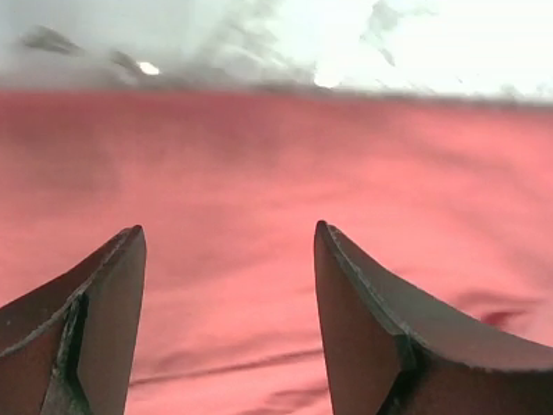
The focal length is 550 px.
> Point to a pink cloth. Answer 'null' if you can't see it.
x=225, y=182
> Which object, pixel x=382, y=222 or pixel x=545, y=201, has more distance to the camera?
pixel x=545, y=201
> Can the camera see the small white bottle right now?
nope
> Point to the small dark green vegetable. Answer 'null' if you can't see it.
null
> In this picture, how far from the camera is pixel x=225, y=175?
17.6 cm
